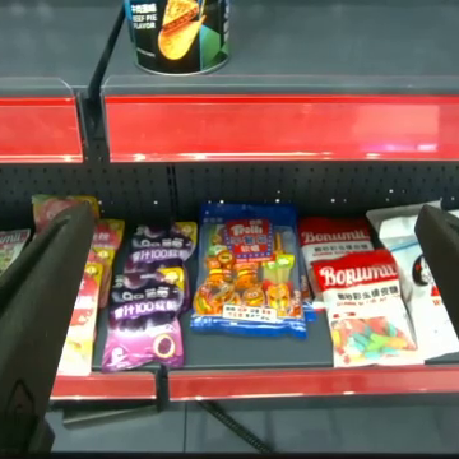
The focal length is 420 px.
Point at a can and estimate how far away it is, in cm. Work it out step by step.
Location: (180, 27)
Opposite edges: (131, 37), (227, 37)
Span in pixels = 227 − 131 = 96 px
Real span ≈ 6.0 cm
Depth = focal length × real span / span in pixels = 420 × 6.0 / 96 = 26.2 cm
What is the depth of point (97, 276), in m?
0.606
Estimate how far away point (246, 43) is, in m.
0.300
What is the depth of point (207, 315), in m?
0.571
